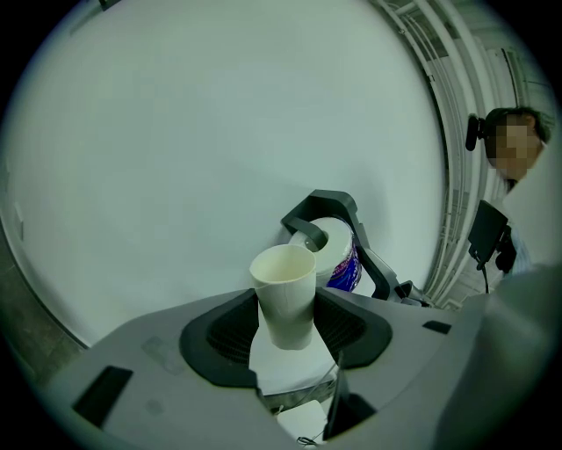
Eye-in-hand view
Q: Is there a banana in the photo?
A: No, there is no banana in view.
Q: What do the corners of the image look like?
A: Dark, with a fisheye vignette
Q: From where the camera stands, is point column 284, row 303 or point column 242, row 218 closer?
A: point column 284, row 303
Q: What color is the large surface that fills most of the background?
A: It is a plain white or pale grey surface.
